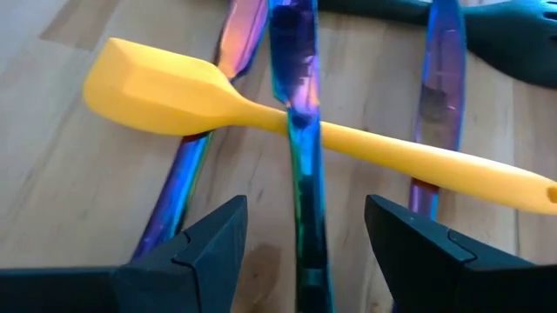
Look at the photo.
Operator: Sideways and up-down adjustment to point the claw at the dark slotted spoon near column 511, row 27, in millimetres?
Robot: Right 112 millimetres, then up 68 millimetres
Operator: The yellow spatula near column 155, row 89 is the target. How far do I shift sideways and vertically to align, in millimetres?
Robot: Left 64 millimetres, then up 41 millimetres
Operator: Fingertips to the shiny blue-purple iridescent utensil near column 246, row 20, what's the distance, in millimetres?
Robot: 96 millimetres
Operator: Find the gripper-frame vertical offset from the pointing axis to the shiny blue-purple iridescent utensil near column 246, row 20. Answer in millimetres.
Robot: Up 70 millimetres
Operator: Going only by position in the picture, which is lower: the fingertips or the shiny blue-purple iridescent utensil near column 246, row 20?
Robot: The fingertips
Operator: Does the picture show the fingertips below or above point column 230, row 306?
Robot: Above
